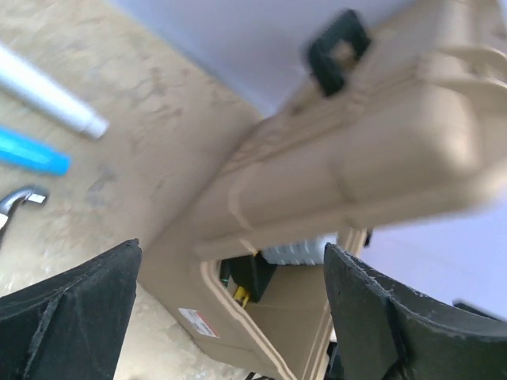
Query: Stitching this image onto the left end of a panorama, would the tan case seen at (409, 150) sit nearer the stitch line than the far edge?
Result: yes
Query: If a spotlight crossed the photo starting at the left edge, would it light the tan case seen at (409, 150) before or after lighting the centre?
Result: after
